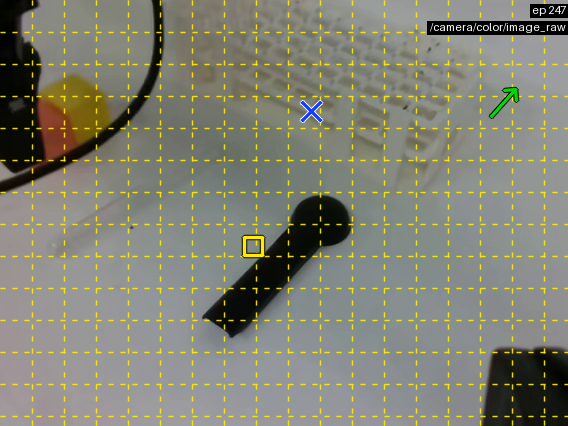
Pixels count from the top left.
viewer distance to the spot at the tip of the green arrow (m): 0.567
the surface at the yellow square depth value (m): 0.427
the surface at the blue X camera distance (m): 0.471
